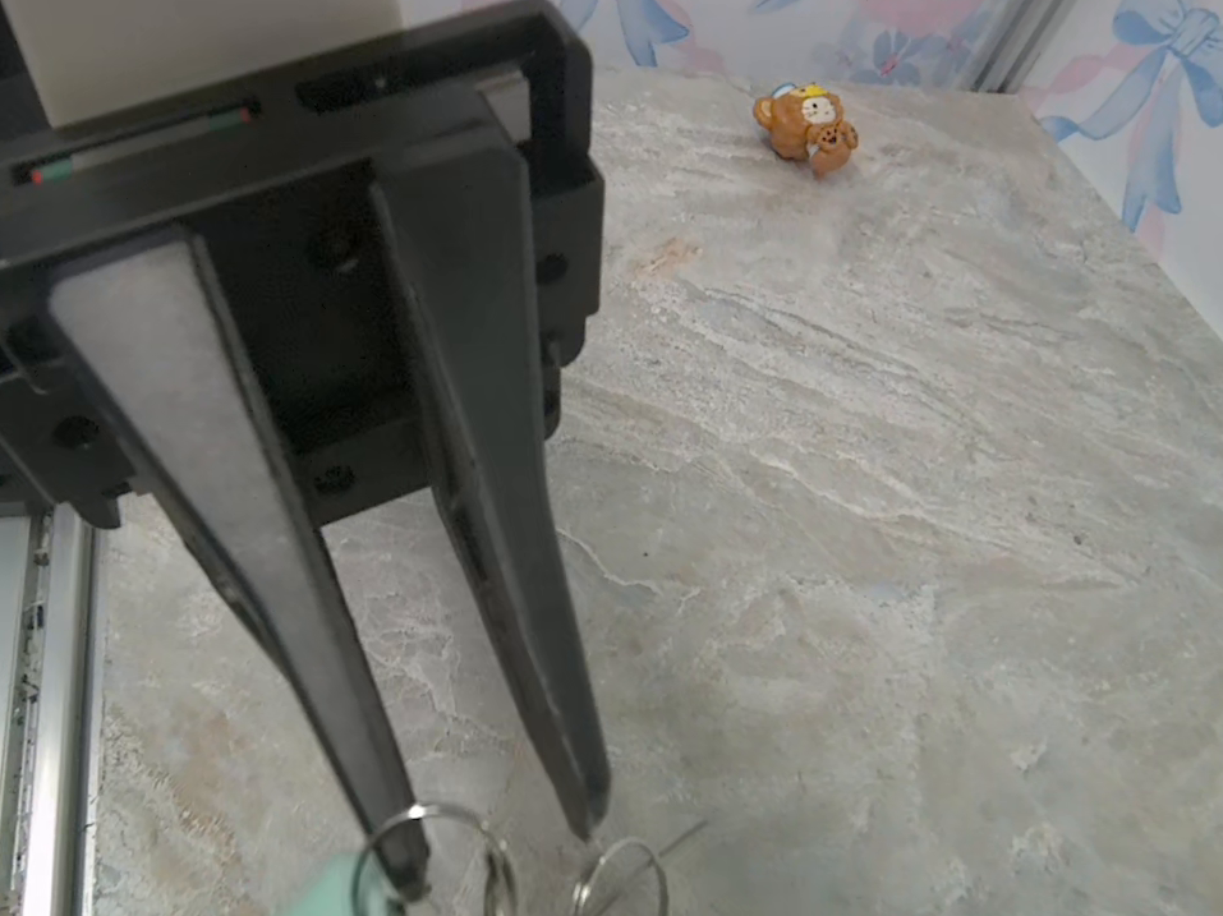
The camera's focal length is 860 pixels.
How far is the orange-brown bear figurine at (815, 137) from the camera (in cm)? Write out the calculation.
True size ≈ 6.4 cm
Edges: (783, 86), (835, 169)
Size in the image = sqrt((835 - 783)^2 + (169 - 86)^2) = 98 px
Distance from the camera = focal length * true size / size in the image = 860 * 6.4 / 98 = 56.2 cm
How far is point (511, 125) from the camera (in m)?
0.137
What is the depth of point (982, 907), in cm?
34.4
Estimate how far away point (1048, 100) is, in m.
0.750
